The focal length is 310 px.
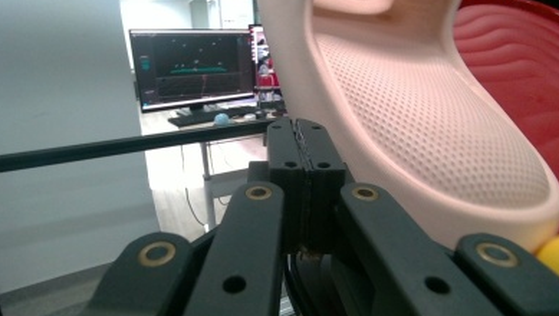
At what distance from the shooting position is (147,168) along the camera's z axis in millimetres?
1456

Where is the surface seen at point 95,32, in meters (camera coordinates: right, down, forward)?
(-0.746, -0.510, 1.225)

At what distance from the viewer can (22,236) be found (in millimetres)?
1288

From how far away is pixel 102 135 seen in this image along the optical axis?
133.6cm

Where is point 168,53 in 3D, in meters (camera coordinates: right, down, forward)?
(-0.505, -0.476, 1.395)

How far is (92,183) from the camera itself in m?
1.363

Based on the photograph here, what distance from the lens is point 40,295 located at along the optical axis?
1.363m

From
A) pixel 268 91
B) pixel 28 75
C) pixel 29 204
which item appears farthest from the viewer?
pixel 268 91

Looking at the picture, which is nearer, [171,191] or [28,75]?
[28,75]

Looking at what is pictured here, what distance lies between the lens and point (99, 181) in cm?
137.5

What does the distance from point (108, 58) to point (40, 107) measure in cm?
32.7

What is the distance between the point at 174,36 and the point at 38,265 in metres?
1.189

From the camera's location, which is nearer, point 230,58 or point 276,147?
point 276,147

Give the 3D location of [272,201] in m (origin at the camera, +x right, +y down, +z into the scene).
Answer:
(-0.002, 0.010, 0.074)

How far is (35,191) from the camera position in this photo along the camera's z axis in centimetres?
126.7

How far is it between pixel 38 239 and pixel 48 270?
165 mm

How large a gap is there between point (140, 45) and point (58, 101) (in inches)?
15.84

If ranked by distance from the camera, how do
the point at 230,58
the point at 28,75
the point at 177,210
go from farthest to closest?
the point at 177,210
the point at 230,58
the point at 28,75

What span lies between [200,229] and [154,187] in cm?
45.4

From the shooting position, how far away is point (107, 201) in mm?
1412

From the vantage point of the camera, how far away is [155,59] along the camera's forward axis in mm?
1367

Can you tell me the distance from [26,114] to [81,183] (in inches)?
13.59

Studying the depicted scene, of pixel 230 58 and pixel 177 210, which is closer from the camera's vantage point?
pixel 230 58
